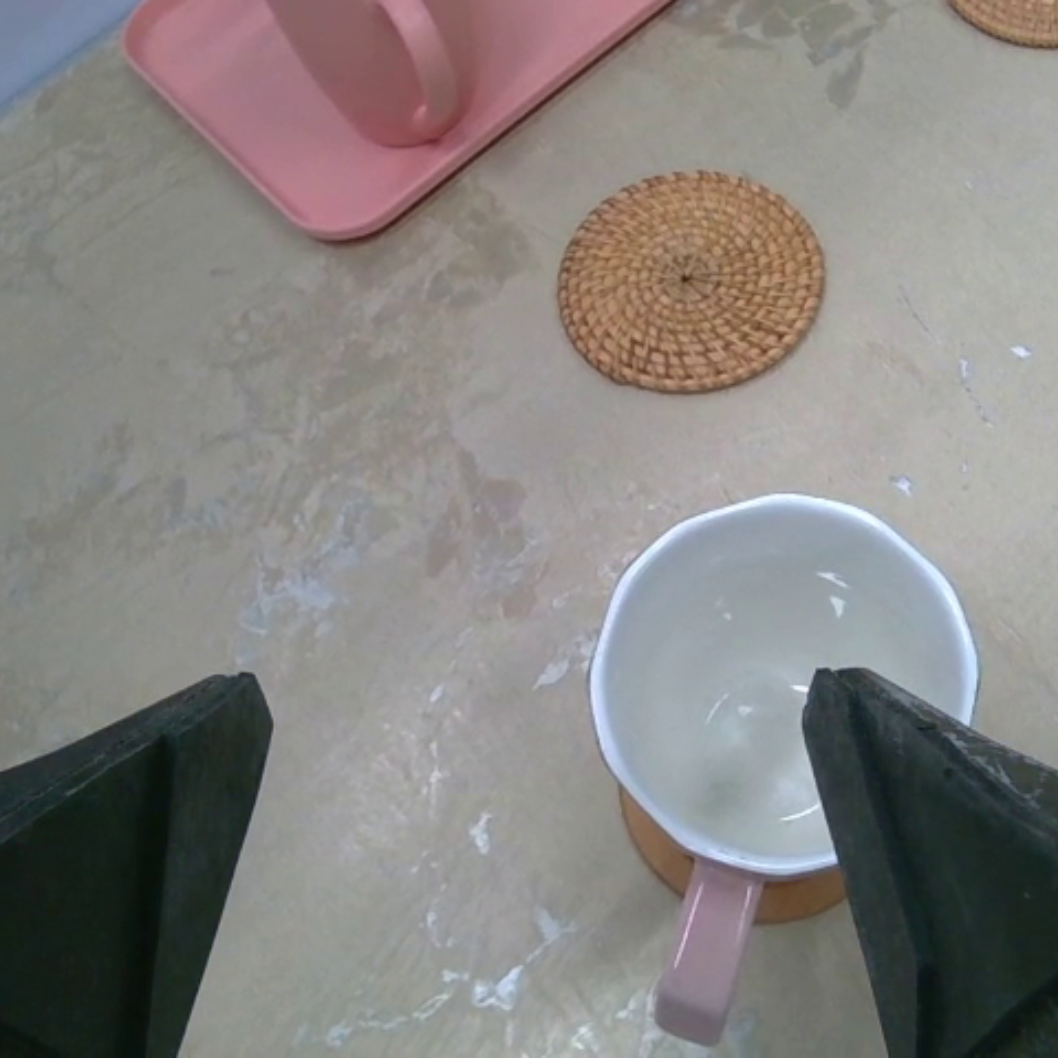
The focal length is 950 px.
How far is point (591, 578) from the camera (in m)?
0.346
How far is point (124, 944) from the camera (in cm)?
10.6
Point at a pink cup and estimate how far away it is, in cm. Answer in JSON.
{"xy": [384, 49], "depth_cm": 37.3}
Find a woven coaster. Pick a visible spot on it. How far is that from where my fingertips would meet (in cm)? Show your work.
Where the fingertips would meet: pixel (539, 698), depth ≈ 14.8 cm
Woven coaster: pixel (688, 285), depth ≈ 38.2 cm
Ahead = object depth - fingertip depth = 38.2 - 14.8 = 23.4 cm
Right of the fingertips ≈ 4.8 cm
Down from the fingertips ≈ -12.7 cm
Distance = sqrt(ahead^2 + right^2 + down^2) = sqrt(23.4^2 + 4.8^2 + (-12.7)^2) = 27.1 cm
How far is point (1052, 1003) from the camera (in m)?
0.077
